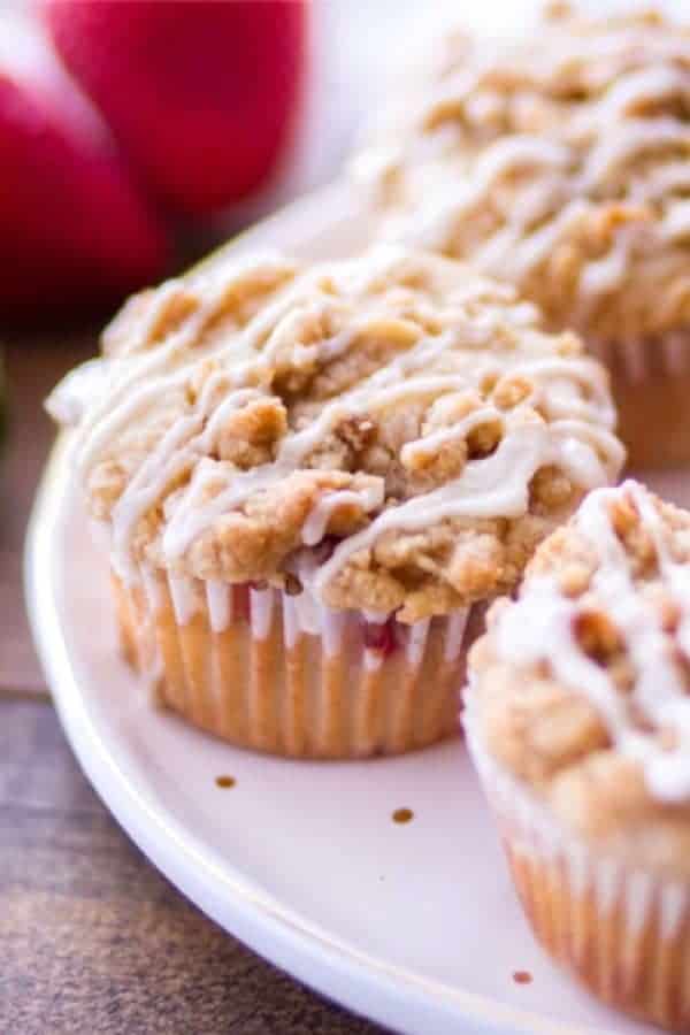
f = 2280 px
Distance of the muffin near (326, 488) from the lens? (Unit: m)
~0.303m
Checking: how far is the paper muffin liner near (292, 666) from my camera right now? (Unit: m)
~0.319m
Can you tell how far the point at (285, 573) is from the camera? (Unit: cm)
~30.5cm
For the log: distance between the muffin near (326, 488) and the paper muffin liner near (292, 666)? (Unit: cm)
~2.9cm
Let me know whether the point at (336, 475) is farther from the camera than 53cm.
No
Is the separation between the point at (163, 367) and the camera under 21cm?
No
